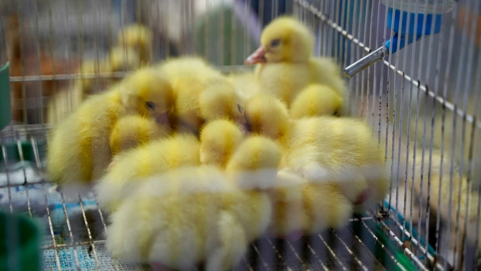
The real-world distance between pixel 248,104 and the fluffy yellow chick @ 322,147 is approximately 79 mm.
The depth at the fluffy yellow chick @ 322,147 is 670 mm.
The direct distance between pixel 67,130 and pixel 243,117 works out to 150 mm.
Pixel 243,117 lies at roughly 697 mm from the camera.
Pixel 248,104 lies at roughly 711 mm from the camera.
From where the picture was taken, pixel 67,130 is about 719 mm away.
The distance between the lens and pixel 298,8 is 942 mm.
